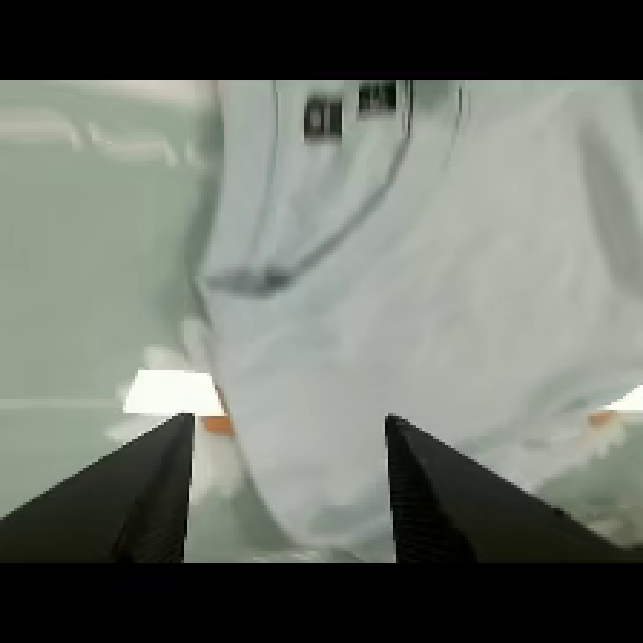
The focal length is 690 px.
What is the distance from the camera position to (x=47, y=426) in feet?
0.92

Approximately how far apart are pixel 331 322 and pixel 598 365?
0.24 meters

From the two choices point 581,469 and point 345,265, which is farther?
point 581,469

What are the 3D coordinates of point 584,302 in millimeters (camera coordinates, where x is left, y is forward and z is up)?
(-176, 427, 19)

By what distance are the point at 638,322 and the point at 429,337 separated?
0.626 feet

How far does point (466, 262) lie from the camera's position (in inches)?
14.04

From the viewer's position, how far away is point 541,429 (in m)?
0.48

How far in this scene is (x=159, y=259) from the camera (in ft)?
0.89

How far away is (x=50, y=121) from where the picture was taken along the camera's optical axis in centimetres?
22.7

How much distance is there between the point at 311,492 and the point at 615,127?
9.95 inches

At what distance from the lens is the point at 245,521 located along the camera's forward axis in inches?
14.75

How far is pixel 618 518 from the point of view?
24.93 inches

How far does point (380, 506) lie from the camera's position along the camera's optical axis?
0.43 meters

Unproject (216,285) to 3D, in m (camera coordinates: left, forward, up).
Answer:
(0.035, 0.290, 0.020)

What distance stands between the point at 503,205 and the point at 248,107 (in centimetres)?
15.3

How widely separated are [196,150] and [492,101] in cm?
14.1

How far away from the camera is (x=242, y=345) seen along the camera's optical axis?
312 millimetres

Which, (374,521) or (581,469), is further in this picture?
(581,469)

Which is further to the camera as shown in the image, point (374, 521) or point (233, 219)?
point (374, 521)

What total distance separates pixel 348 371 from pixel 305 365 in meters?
0.03

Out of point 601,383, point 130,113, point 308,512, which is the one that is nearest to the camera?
point 130,113

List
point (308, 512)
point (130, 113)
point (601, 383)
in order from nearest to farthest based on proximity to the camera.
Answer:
point (130, 113) < point (308, 512) < point (601, 383)

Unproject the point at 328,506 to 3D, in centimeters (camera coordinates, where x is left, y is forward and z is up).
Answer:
(-1.7, 40.3, -10.2)
